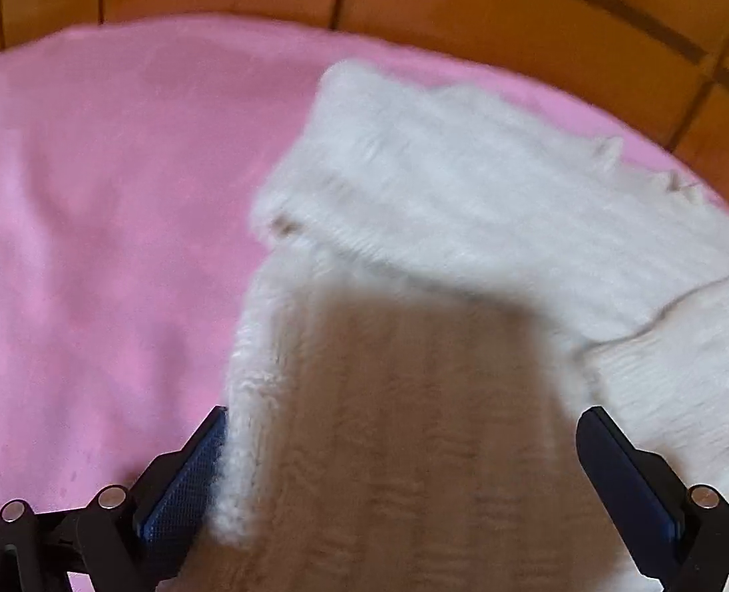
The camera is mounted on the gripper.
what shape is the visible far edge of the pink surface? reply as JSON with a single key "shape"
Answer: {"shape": "curved"}
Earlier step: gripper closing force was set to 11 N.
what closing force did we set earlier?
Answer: The closing force was set to 11 N.
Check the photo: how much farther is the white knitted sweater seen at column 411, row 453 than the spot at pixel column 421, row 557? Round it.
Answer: around 2 cm
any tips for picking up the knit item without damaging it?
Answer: Pinch a thick folded part gently and lift slowly so the yarn doesn't snag or stretch.
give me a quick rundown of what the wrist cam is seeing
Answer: A white knitted garment lies folded on a round-edged pink surface, with brown tile-like panels showing behind it. Two dark gripper fingers with blue pads come in from the bottom corners, and a shadow falls across the middle of the knit.
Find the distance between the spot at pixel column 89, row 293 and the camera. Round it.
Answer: around 15 cm
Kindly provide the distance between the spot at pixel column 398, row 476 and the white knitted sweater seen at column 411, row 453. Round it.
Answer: around 1 cm
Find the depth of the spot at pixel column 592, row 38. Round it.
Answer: around 32 cm
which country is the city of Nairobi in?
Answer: Nairobi is in Kenya.
